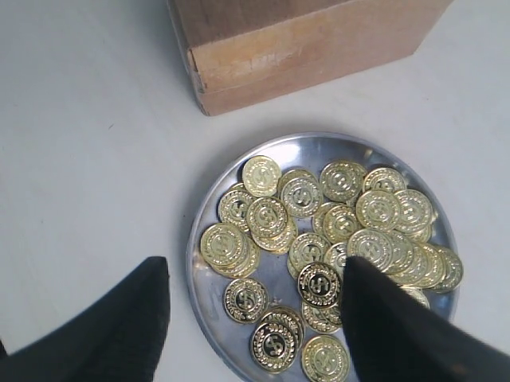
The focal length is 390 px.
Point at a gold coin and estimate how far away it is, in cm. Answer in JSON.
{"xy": [260, 170], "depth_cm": 32.3}
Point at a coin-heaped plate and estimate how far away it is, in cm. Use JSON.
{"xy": [311, 150], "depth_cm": 32.8}
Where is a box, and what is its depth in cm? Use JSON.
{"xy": [252, 52], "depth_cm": 26.5}
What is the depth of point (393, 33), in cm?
30.3
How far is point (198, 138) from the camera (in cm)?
34.4
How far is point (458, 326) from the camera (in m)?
0.298
